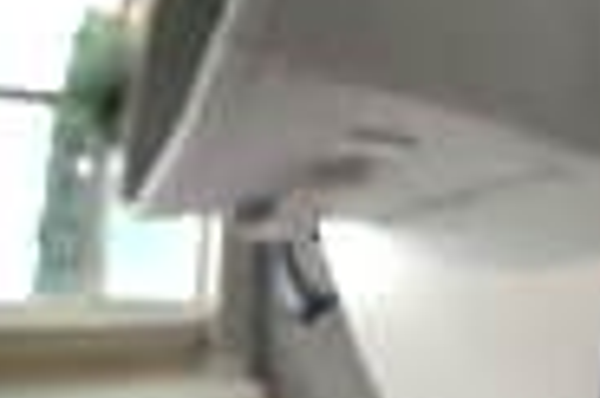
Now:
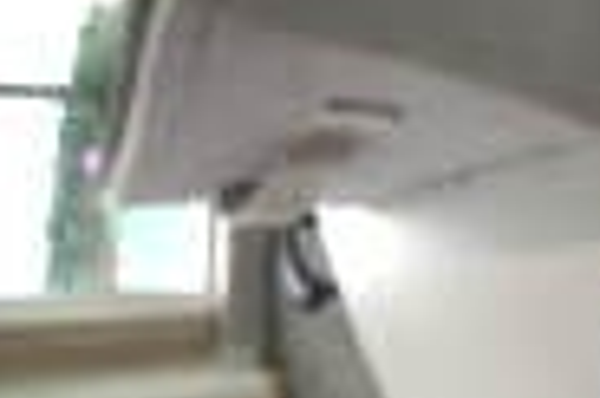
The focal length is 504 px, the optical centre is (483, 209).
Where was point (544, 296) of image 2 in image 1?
[541, 310]
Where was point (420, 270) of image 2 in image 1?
[419, 284]
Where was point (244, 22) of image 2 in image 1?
[289, 66]
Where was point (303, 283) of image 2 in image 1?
[299, 295]
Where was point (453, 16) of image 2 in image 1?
[467, 58]
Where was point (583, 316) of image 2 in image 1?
[576, 331]
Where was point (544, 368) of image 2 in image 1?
[540, 377]
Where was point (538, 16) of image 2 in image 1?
[541, 55]
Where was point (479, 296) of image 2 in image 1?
[479, 310]
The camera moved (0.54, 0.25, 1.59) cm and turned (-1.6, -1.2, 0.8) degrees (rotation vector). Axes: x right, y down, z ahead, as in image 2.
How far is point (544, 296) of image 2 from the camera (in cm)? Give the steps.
Same point in image 1: (541, 310)
Lens distortion: small
Corrected for the turn = (541, 310) rotated by (1.6, 1.2, -0.8) degrees = (553, 295)
Parallax in x = 553 - 544 = 9 px, too small to triangulate
Estimated depth ≈ 20.1 cm
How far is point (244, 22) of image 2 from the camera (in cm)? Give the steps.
Same point in image 1: (289, 66)
Lens distortion: too large to triangulate
Estimated depth ≈ 9.0 cm
